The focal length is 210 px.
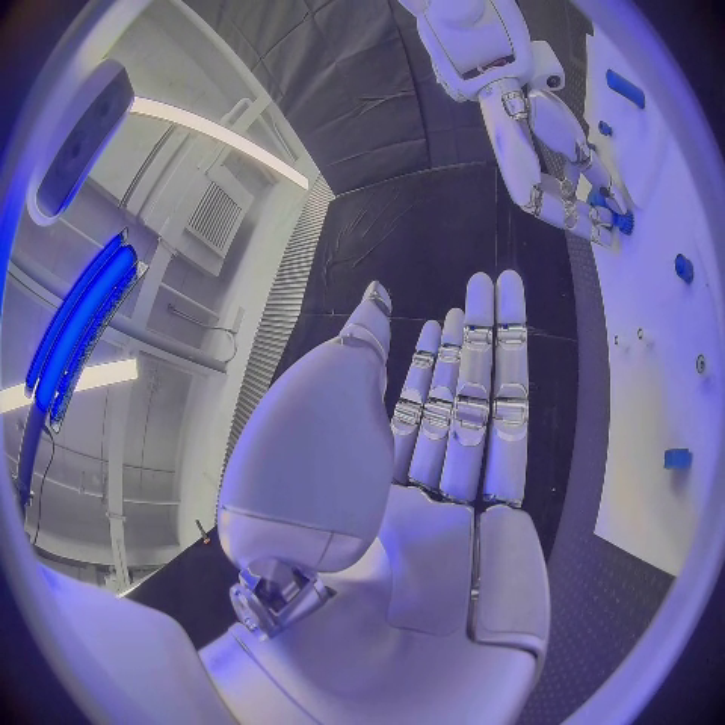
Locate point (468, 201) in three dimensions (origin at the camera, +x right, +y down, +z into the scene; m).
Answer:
(0.460, -0.583, 0.737)

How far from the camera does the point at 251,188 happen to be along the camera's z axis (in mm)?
1752

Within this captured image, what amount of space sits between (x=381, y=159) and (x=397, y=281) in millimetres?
642

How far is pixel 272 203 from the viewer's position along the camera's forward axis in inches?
69.29

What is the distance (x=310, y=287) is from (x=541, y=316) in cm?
108.7

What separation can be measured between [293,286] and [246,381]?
0.612m

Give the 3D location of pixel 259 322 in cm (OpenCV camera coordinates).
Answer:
(-76.9, -24.2, 134.6)

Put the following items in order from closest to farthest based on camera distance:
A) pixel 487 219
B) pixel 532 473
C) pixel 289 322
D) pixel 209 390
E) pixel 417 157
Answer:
pixel 532 473, pixel 487 219, pixel 417 157, pixel 289 322, pixel 209 390

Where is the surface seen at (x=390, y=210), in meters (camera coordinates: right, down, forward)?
(0.123, -0.620, 0.918)

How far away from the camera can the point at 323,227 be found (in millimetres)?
1159

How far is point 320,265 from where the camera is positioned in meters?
1.088

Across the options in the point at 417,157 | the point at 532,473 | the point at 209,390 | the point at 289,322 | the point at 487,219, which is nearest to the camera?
the point at 532,473

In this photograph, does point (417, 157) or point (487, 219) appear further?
point (417, 157)

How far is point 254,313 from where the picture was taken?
1.403 m

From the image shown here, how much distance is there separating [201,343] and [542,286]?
8.679ft

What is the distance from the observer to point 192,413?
1.486 m

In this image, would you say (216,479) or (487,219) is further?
(216,479)

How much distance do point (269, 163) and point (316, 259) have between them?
0.821 meters

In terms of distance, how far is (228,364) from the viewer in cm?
144.5

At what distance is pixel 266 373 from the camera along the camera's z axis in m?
1.177

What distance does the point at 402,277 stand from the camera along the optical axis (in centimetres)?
80.9

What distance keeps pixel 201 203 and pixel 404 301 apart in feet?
6.718

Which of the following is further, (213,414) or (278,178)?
(278,178)
